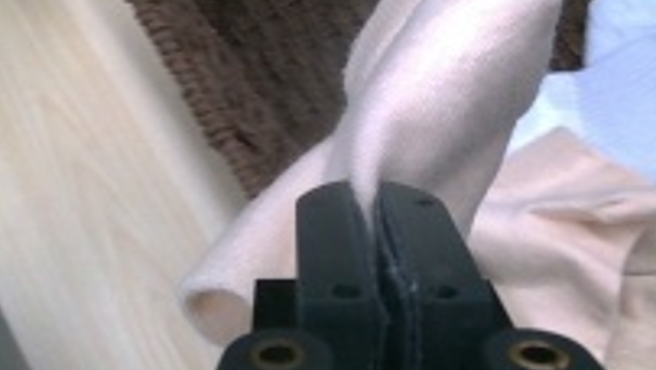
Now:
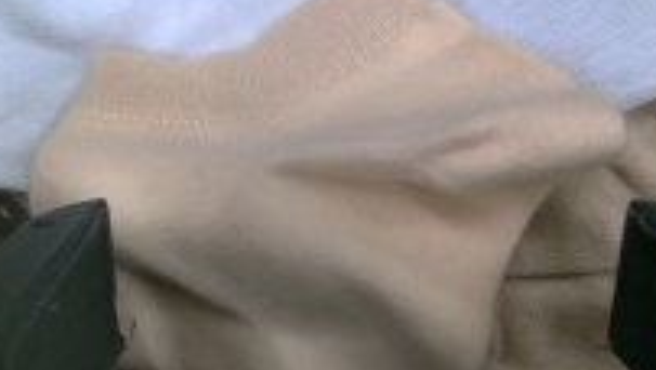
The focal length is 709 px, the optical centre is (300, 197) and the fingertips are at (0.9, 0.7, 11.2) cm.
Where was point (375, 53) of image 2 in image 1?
[565, 167]
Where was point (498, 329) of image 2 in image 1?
[618, 297]
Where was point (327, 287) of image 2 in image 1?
[550, 260]
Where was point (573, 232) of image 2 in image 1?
[654, 251]
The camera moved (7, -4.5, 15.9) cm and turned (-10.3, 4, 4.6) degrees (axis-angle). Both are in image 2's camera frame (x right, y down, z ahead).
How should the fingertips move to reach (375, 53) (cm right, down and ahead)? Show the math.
Match in image 1: (565, 167)
Lens distortion: small
Without the rotation = (565, 167) rotated by (10.3, -4, -4.6) degrees = (508, 20)
Shift in x = 508 - 375 = 133 px
Pixels from centre = 508 - 300 = 208 px
Depth = (focal length · move right - pixels from centre · move ahead) / shift = (709 · 7 - 208 · 15.9) / 133 = (4963 - 3307.2) / 133 = 1655.8 / 133 = 12.4 cm
Right of the camera = (x - centre x) · depth / focal length = (375 - 300) · 12.4 / 709 = 1.3 cm
Down from the camera = (y - centre y) · depth / focal length = (53 - 197) · 12.4 / 709 = -2.5 cm
Offset = (right, down, depth) - fingertips = (1.3, -2.5, 12.4) - (0.9, 0.7, 11.2) = (0.4, -3.2, 1.2) cm
Is that point where the fingertips would close? no
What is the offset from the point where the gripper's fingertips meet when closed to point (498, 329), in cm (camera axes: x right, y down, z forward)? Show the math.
Match in image 1: (618, 297)
Lens distortion: small
Without the rotation = (618, 297) rotated by (10.3, -4, -4.6) degrees = (560, 145)
Shift in y = 145 - 329 = -184 px
Pixels from centre = 145 - 197 = -52 px
Depth = (focal length · move down - pixels from centre · move ahead) / shift = (709 · (-4.5) - (-52) · 15.9) / (-184) = (-3190.5 - (-826.8)) / (-184) = -2363.7 / (-184) = 12.8 cm
Right of the camera = (x - centre x) · depth / focal length = (498 - 300) · 12.8 / 709 = 3.6 cm
Down from the camera = (y - centre y) · depth / focal length = (329 - 197) · 12.8 / 709 = 2.4 cm
Offset = (right, down, depth) - fingertips = (3.6, 2.4, 12.8) - (0.9, 0.7, 11.2) = (2.7, 1.7, 1.6) cm
Is that point where the fingertips would close? no
